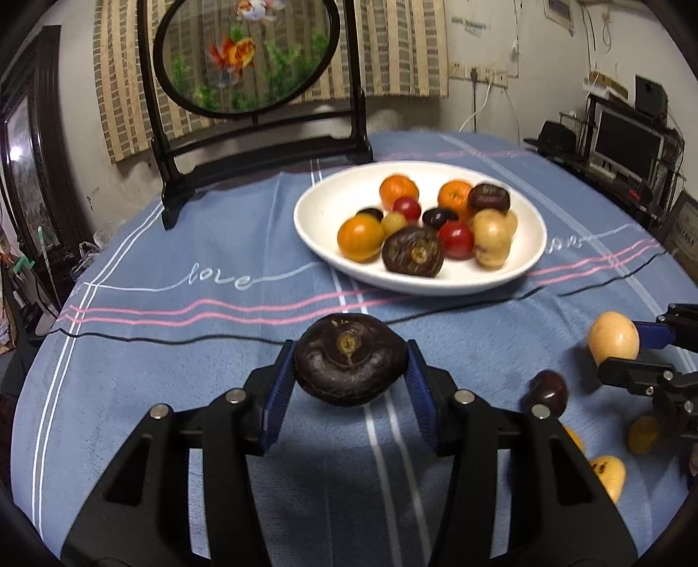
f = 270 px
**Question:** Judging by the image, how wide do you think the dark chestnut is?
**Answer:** Roughly 4.4 centimetres.

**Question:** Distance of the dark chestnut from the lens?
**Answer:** Roughly 10.2 centimetres.

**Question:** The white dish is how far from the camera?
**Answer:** Roughly 27.9 centimetres.

